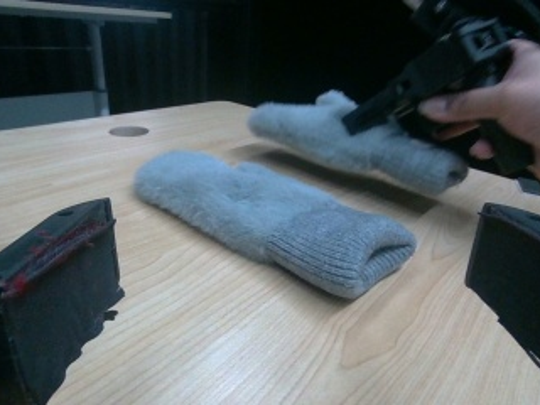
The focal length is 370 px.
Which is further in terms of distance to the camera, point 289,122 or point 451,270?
point 289,122

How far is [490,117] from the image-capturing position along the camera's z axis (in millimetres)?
269

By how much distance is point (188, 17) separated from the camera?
1545 mm

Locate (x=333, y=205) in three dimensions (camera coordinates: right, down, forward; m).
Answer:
(0.045, 0.002, 0.263)

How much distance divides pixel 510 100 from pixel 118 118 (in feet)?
1.55

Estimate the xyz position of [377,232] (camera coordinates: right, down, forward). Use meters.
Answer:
(0.061, 0.017, 0.212)

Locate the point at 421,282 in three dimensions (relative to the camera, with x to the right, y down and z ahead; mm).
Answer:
(96, 51, 235)

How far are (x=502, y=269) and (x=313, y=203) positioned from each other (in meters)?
0.18

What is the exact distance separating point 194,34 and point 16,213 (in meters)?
1.53

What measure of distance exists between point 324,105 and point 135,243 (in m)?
0.23

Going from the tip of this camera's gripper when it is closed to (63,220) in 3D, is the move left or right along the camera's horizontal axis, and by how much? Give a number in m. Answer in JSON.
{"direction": "left", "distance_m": 0.050}

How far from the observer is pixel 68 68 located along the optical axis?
1.45m

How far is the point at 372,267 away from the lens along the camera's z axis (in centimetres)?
21.9

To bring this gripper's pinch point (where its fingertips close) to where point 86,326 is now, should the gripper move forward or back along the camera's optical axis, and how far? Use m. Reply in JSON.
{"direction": "back", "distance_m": 0.037}

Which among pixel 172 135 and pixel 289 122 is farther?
pixel 172 135

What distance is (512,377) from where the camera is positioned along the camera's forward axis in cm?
17.3

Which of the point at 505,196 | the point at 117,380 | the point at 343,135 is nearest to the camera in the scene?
the point at 117,380

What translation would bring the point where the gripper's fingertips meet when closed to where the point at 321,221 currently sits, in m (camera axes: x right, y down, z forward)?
(0.025, 0.005, 0.111)

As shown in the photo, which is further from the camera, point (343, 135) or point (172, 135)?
point (172, 135)

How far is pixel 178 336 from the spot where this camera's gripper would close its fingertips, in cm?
10.1

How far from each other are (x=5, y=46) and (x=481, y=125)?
63.07 inches

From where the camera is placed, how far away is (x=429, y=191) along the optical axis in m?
0.31

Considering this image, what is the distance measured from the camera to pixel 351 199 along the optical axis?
33.8 centimetres

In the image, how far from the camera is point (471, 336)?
0.20 metres

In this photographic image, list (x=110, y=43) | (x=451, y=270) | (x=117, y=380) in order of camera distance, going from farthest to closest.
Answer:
(x=110, y=43)
(x=451, y=270)
(x=117, y=380)

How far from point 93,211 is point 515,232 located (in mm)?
92

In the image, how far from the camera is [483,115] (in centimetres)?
27.0
